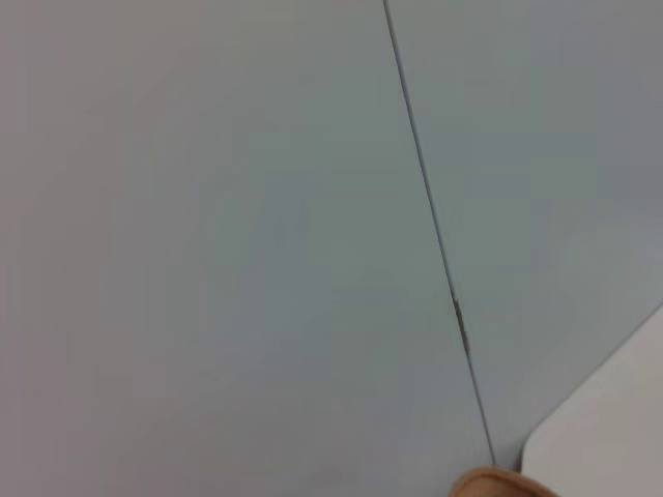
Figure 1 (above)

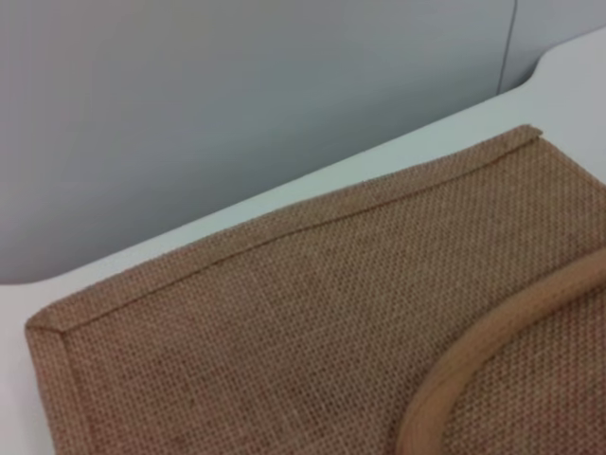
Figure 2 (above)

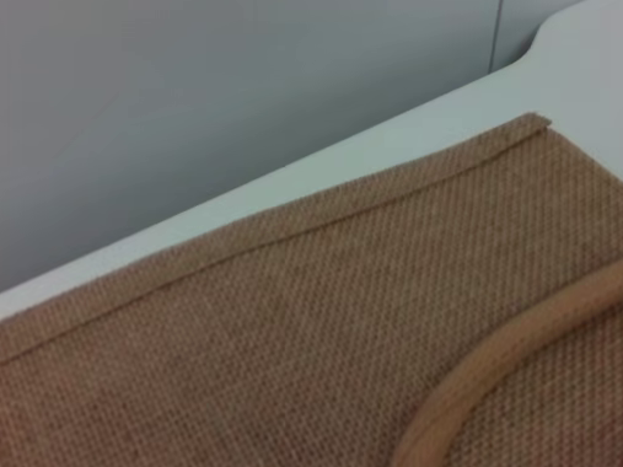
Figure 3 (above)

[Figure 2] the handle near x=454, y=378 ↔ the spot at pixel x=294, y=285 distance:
0.076 meters
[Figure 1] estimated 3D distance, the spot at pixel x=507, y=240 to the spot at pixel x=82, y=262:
0.304 meters
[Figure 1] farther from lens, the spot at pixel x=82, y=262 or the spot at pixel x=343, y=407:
The spot at pixel x=343, y=407
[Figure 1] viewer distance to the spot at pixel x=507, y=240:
0.467 meters
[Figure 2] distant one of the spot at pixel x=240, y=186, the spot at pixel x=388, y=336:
The spot at pixel x=240, y=186
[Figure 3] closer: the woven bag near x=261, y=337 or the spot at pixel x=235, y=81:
The woven bag near x=261, y=337
